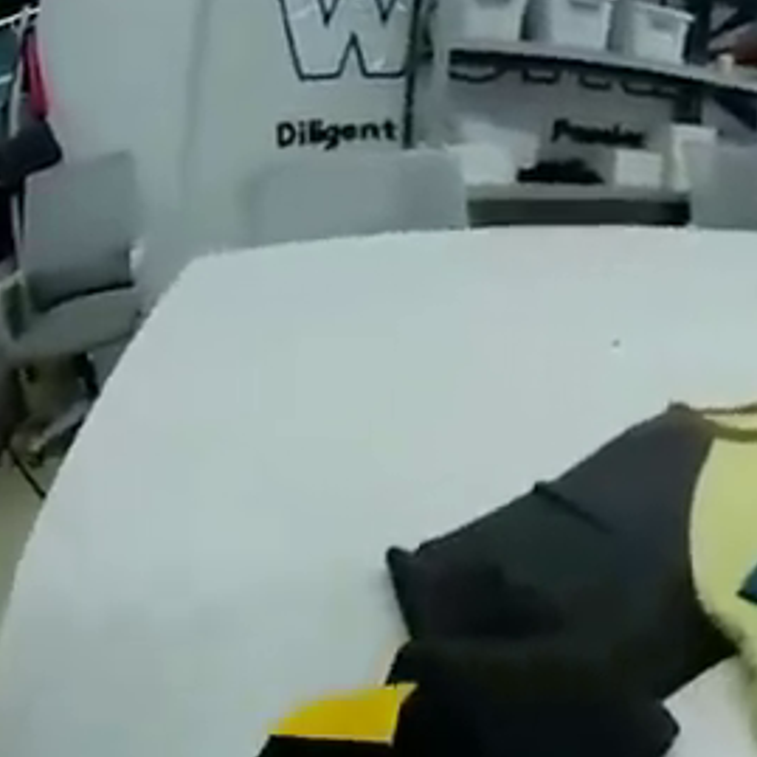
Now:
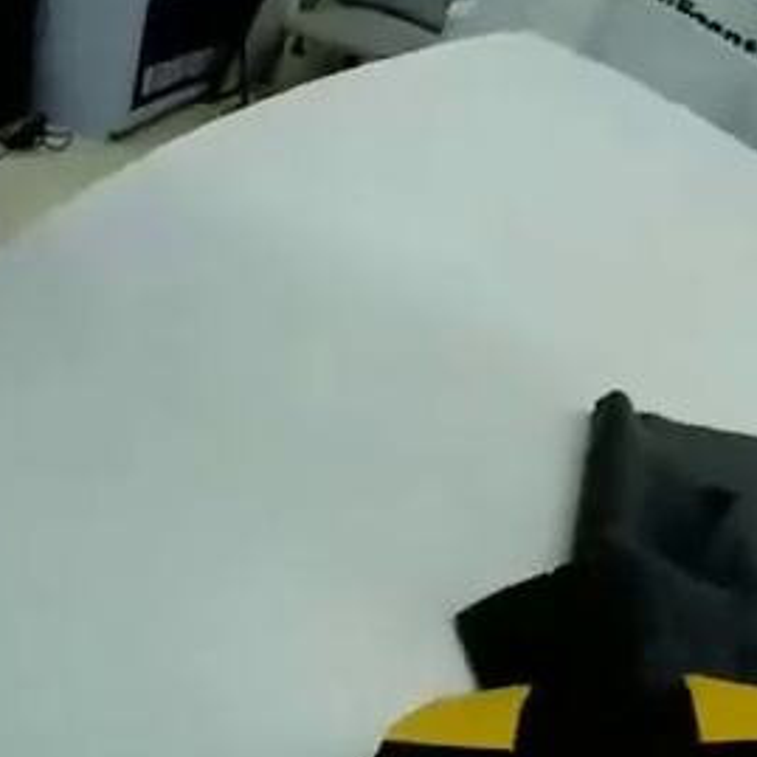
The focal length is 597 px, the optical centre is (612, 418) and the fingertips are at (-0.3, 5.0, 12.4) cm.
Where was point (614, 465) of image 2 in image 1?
[410, 602]
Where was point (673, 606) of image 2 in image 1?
[484, 691]
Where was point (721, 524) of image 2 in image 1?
[506, 589]
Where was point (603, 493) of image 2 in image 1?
[413, 625]
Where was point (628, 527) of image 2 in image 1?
[432, 639]
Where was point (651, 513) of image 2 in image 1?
[447, 618]
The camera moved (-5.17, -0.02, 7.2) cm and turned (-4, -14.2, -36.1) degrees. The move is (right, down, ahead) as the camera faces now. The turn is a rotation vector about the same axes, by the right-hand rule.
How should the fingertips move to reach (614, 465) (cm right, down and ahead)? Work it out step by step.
Same point in image 1: (410, 602)
Lens distortion: too large to triangulate
Estimated depth ≈ 17.9 cm
Right of the camera = (x - centre x) × depth / focal length = (614 - 612) × 17.9 / 597 = 0.1 cm
Down from the camera = (y - centre y) × depth / focal length = (465 - 418) × 17.9 / 597 = 1.4 cm
Offset = (right, down, depth) - fingertips = (0.1, 1.4, 17.9) - (-0.3, 5.0, 12.4) = (0.4, -3.6, 5.5) cm
Between the fingers? no
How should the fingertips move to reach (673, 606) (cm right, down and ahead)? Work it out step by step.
Same point in image 1: (484, 691)
Lens distortion: too large to triangulate
Estimated depth ≈ 14.4 cm
Right of the camera ≈ 1.6 cm
Down from the camera ≈ 4.7 cm
Offset = (right, down, depth) - fingertips = (1.6, 4.7, 14.4) - (-0.3, 5.0, 12.4) = (1.9, -0.3, 2.0) cm
Between the fingers? no
